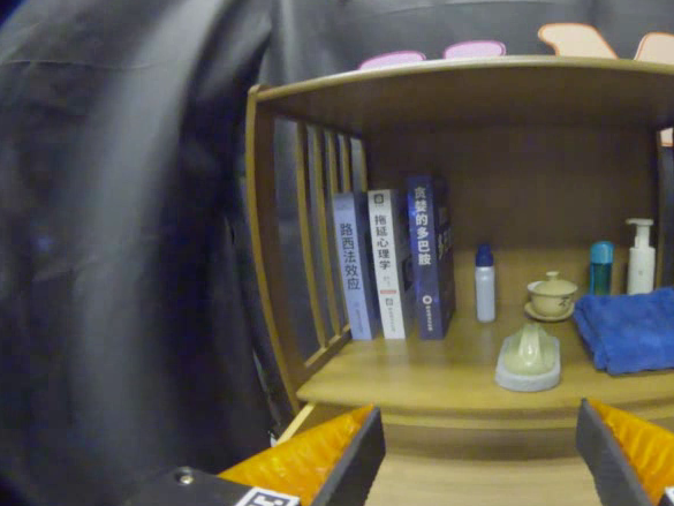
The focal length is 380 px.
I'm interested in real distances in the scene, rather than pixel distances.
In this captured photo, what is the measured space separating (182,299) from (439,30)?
810mm

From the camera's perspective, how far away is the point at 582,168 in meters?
0.533

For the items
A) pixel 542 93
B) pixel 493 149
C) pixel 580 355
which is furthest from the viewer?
pixel 493 149

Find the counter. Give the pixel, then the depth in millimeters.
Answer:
(426, 375), 428 millimeters

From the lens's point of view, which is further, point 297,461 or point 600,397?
point 600,397

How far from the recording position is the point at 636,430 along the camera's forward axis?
85 mm

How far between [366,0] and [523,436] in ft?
3.441

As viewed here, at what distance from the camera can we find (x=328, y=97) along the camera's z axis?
0.399m

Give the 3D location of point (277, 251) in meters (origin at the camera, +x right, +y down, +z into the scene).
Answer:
(-0.069, -0.002, 0.427)

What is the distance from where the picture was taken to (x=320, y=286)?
0.529 metres

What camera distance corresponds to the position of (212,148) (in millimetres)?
778

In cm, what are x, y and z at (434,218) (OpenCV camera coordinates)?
(13.4, -5.6, 51.1)

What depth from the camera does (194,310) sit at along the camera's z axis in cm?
76.2

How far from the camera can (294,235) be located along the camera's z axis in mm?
842

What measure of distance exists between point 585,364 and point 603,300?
127 millimetres

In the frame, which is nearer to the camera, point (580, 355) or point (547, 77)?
point (547, 77)

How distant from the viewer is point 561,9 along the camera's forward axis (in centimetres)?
52.5

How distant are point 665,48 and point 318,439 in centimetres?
89.2
